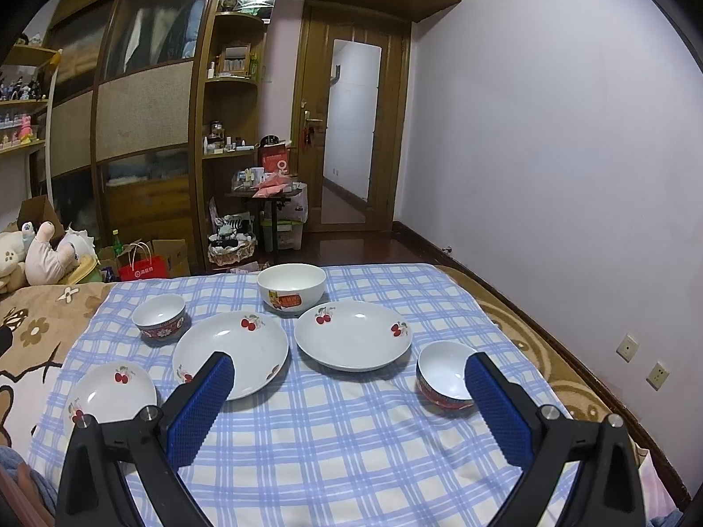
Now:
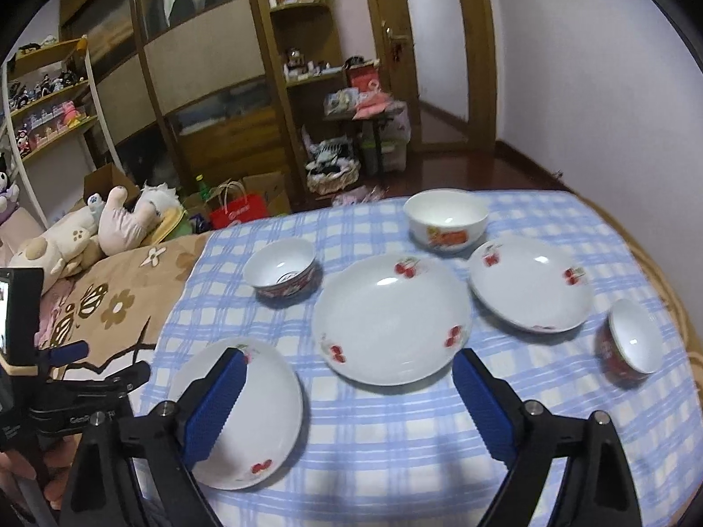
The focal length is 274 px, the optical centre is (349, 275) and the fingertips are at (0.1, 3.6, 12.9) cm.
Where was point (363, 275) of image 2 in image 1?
[215, 325]
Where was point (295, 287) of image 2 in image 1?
[167, 330]
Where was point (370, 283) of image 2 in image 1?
[219, 331]
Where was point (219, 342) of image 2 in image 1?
[109, 364]
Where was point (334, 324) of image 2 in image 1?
[187, 359]
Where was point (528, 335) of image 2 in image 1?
[339, 374]
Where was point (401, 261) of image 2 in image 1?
[246, 317]
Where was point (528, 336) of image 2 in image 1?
[340, 375]
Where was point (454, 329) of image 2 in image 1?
[274, 367]
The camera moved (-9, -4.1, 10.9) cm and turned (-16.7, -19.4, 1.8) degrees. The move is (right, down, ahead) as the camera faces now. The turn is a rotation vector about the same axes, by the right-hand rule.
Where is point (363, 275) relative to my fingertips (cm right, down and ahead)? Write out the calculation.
In image 1: (215, 325)
Lens distortion: too large to triangulate
Depth: about 37.1 cm
Right of the camera = (x - centre x) * depth / focal length = (363 - 349) * 37.1 / 274 = 1.9 cm
Down from the camera = (y - centre y) * depth / focal length = (275 - 275) * 37.1 / 274 = 0.0 cm
From the fingertips = (right, down, depth) - fingertips = (1.9, 0.0, 37.1) - (0.1, 3.6, 12.9) = (1.8, -3.6, 24.2) cm
Between the fingers? no
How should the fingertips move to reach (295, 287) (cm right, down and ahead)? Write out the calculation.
In image 1: (167, 330)
Lens distortion: too large to triangulate
Depth: about 36.7 cm
Right of the camera: about -7.4 cm
Down from the camera: about 1.6 cm
From the fingertips = (right, down, depth) - fingertips = (-7.4, 1.6, 36.7) - (0.1, 3.6, 12.9) = (-7.5, -2.0, 23.8) cm
Between the fingers? no
